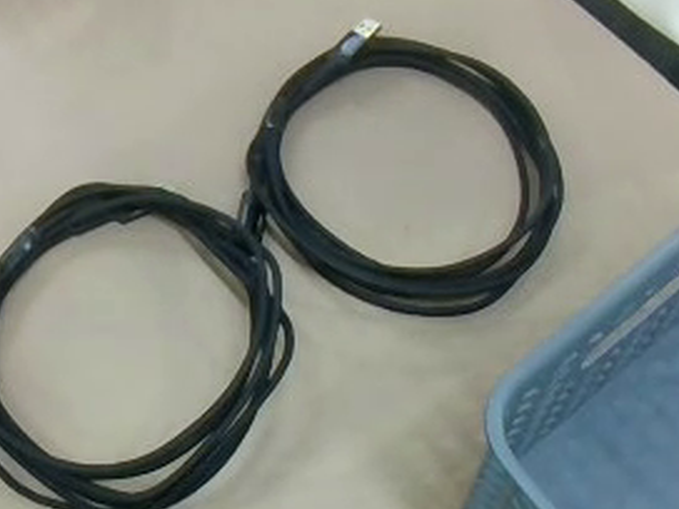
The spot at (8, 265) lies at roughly 0.429 m from the camera.
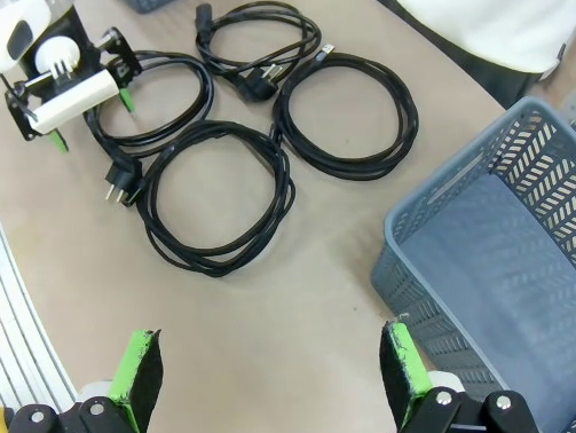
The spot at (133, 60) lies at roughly 0.405 m from the camera.
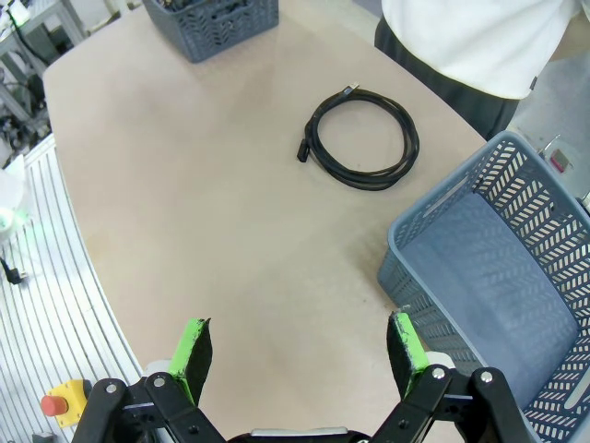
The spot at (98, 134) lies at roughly 0.510 m from the camera.
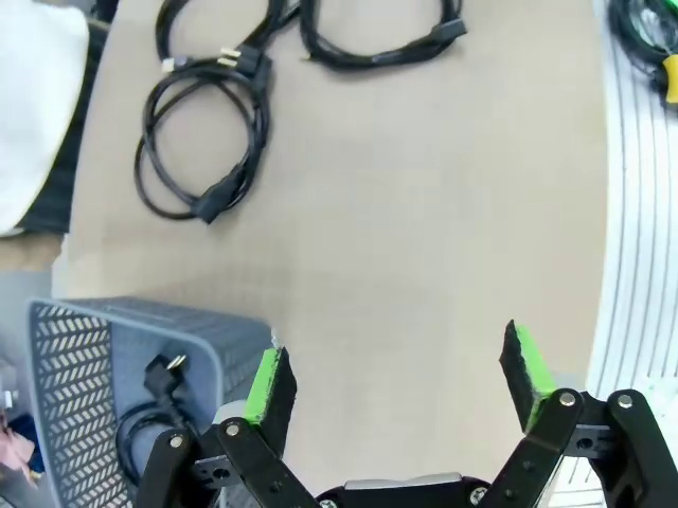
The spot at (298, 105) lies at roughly 0.347 m from the camera.
